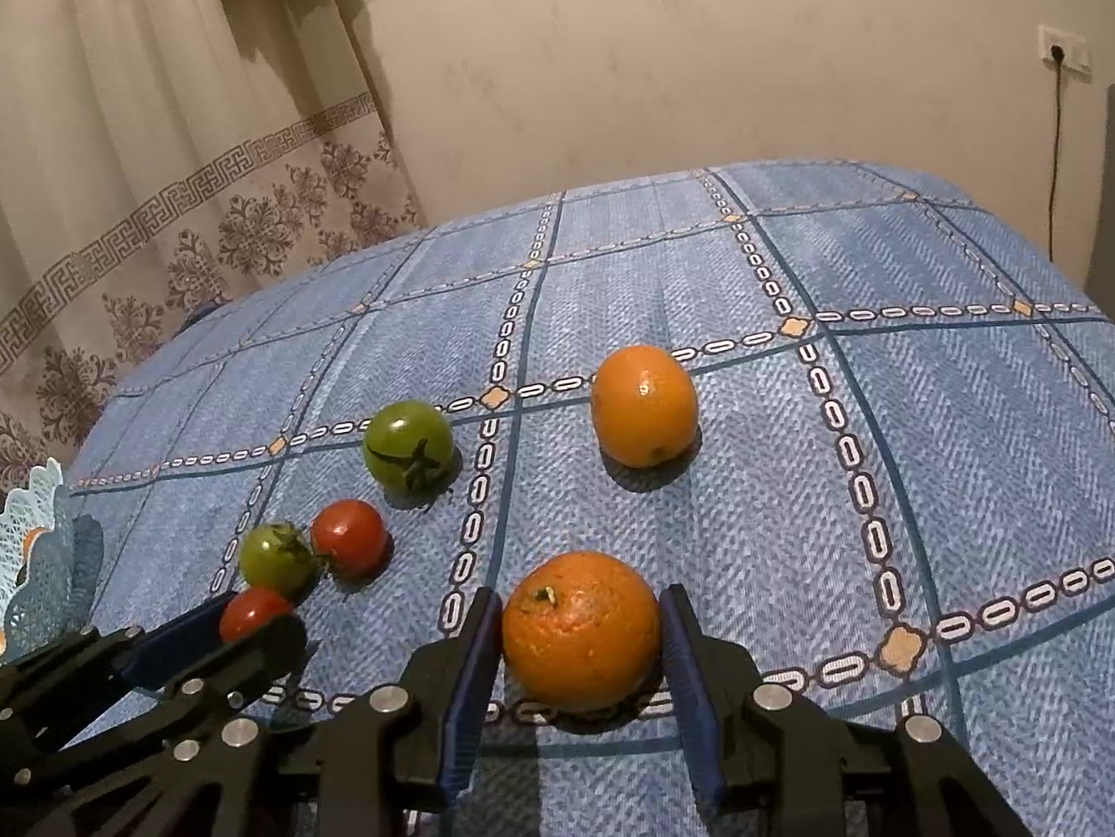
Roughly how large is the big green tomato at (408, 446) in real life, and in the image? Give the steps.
Physical size ≈ 3.2 cm
Opposite edges: (395, 489), (423, 403)
Apparent size = √((423 − 395)² + (489 − 403)²) = 90 px
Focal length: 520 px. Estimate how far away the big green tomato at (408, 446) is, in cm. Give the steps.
Depth = focal length × physical size / apparent size = 520 × 3.2 / 90 = 18.5 cm
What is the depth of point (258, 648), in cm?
12.2
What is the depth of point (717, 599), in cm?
12.9
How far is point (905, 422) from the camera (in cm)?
14.4
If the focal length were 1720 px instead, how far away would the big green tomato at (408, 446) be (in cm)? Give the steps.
Depth = focal length × physical size / apparent size = 1720 × 3.2 / 90 = 61.2 cm
